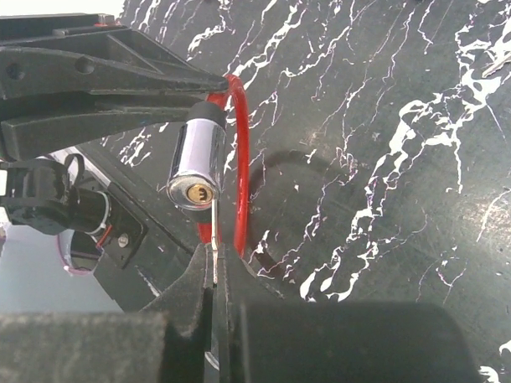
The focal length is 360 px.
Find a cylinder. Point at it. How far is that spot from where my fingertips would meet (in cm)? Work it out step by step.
Where the fingertips would meet: pixel (203, 248), depth ≈ 14.9 cm
Cylinder: pixel (198, 158), depth ≈ 16.2 cm
Forward = object depth - fingertip depth = 16.2 - 14.9 = 1.3 cm
Right of the fingertips ≈ -0.3 cm
Down from the fingertips ≈ -3.8 cm
Total distance = √(forward² + right² + down²) = √(1.3² + (-0.3)² + (-3.8)²) = 4.0 cm
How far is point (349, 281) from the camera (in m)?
0.317
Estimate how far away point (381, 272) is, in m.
0.303
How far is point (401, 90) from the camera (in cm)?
32.6
